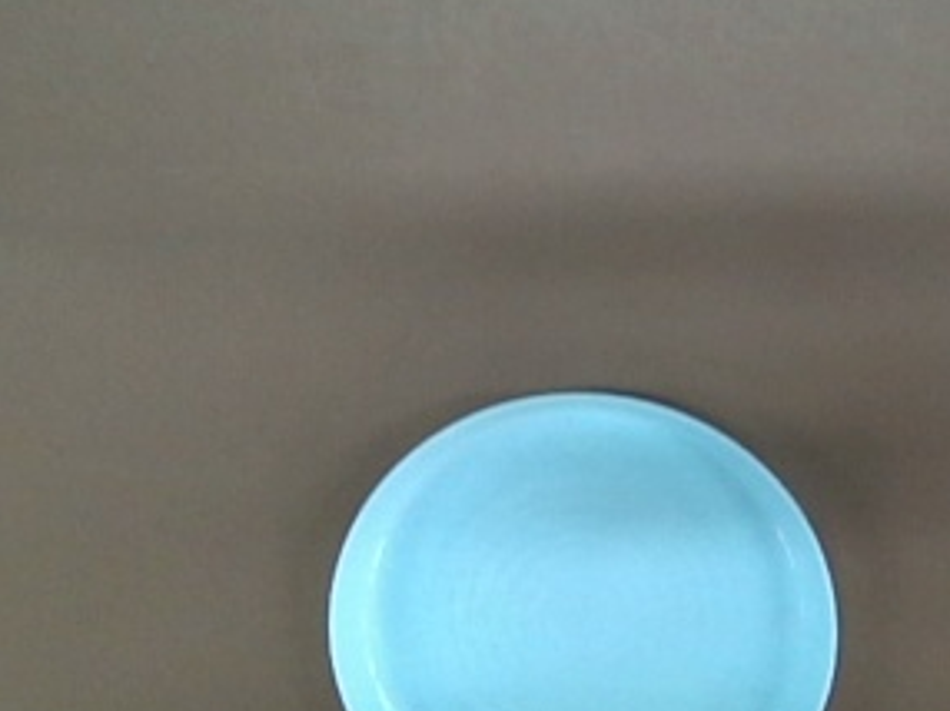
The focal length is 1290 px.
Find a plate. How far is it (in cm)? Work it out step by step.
Pixel: (586, 629)
Endpoints: (330, 627), (835, 627)
Apparent size = 835 - 330 = 505 px
Real size ≈ 18.5 cm
Depth = focal length * real size / apparent size = 1290 * 18.5 / 505 = 47.3 cm
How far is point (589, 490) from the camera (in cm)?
46.6
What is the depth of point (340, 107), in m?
0.445
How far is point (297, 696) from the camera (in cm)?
48.9
